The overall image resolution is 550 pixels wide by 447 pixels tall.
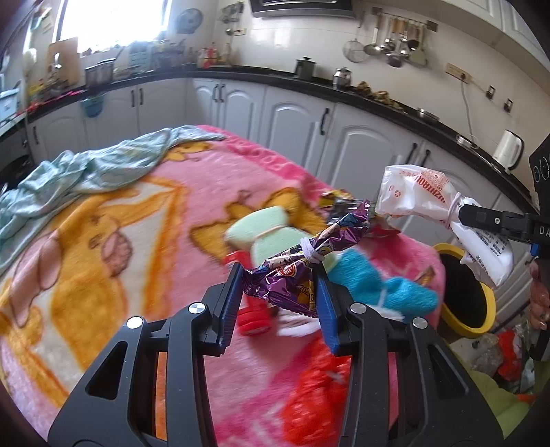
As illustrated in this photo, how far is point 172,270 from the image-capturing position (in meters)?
0.225

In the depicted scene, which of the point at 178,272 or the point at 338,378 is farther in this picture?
the point at 178,272

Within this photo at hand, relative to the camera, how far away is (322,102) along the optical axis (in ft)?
2.667

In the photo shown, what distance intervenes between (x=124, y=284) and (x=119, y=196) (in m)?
0.193

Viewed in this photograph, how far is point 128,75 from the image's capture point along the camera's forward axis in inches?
44.22

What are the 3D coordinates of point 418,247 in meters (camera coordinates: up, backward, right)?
(-0.054, -0.325, 0.268)

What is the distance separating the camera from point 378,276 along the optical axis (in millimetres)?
214

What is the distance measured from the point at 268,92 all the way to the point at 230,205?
890mm

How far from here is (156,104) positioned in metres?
1.229

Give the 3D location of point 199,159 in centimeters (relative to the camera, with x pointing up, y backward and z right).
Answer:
(13.6, -44.9, -17.0)

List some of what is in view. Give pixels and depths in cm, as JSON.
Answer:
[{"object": "purple wrapper", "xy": [309, 261], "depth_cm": 10.9}]

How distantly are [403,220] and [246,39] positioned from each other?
6.364ft

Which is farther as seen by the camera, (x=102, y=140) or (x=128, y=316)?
(x=102, y=140)

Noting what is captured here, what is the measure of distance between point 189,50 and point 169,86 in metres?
0.710

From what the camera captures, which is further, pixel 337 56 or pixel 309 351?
pixel 337 56

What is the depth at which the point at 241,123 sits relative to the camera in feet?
3.853

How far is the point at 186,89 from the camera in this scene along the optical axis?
134.6 cm

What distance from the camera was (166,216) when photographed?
29.2 cm
